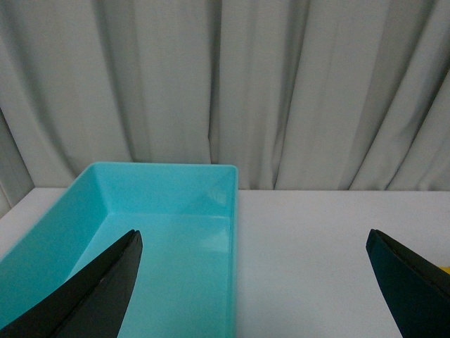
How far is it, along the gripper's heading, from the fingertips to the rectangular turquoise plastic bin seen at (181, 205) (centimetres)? 31.4 centimetres
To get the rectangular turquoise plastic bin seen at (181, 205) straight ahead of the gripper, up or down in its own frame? Down
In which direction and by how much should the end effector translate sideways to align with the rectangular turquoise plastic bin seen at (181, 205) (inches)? Left: 3.2 inches
